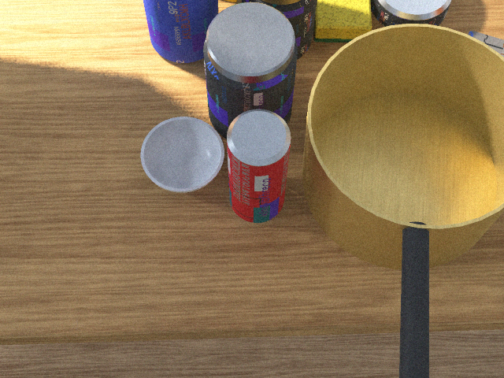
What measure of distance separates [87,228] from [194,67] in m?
0.207

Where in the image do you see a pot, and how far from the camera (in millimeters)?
(407,157), 788 millimeters

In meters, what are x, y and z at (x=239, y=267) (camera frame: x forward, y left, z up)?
(0.745, 0.011, -0.074)

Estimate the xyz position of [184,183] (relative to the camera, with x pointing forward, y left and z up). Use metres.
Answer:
(0.774, 0.066, 0.005)

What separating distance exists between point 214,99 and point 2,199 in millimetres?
230

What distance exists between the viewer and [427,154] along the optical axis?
0.790m

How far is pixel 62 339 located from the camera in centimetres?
73.1

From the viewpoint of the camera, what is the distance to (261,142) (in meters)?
0.648

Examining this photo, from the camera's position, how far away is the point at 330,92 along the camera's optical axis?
2.485 ft

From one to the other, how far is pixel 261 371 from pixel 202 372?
0.116 m

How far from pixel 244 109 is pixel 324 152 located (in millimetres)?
109

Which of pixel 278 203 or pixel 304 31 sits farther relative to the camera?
pixel 304 31

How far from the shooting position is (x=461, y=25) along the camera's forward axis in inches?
33.79

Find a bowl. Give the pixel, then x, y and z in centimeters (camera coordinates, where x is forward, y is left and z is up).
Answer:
(182, 154), at (78.8, 6.9, 3.4)

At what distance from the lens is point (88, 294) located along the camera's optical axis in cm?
73.3

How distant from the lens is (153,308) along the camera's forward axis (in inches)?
28.67

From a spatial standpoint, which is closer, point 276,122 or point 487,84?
point 276,122

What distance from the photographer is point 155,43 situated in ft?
2.692

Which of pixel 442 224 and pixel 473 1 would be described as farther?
pixel 473 1
